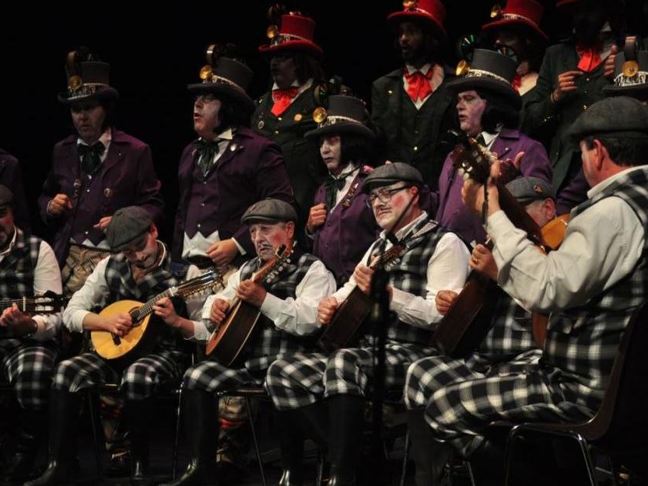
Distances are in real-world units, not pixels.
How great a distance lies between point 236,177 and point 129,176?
96 centimetres

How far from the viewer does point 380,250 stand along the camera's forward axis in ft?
38.8

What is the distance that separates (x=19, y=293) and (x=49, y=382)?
2.81ft

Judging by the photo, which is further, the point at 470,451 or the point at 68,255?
the point at 68,255

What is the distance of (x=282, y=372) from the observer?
11.4 metres

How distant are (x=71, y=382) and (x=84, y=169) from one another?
2.48 meters

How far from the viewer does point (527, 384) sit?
8.23 metres

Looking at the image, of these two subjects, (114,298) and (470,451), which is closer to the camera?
(470,451)

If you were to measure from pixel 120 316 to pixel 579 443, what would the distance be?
5379 mm

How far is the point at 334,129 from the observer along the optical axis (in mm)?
13407

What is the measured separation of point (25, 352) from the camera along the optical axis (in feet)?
42.6

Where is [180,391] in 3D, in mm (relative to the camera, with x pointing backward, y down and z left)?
(-12280, 705, 679)

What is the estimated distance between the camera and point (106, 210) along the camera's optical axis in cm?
1446

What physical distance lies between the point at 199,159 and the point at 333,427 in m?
3.59

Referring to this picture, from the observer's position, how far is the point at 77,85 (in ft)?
48.7

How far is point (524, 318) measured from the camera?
10.8 metres

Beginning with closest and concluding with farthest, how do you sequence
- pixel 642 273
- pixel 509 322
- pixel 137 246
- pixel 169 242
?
pixel 642 273, pixel 509 322, pixel 137 246, pixel 169 242

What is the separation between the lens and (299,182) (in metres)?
14.9

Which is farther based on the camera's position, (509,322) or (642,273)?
(509,322)

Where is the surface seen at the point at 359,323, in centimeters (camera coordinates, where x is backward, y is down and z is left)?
(-1141, 36, -15)

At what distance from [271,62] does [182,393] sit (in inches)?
128

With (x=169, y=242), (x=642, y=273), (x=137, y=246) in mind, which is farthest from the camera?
(x=169, y=242)

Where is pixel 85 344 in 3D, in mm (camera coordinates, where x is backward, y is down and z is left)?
(-13678, 534, 1258)
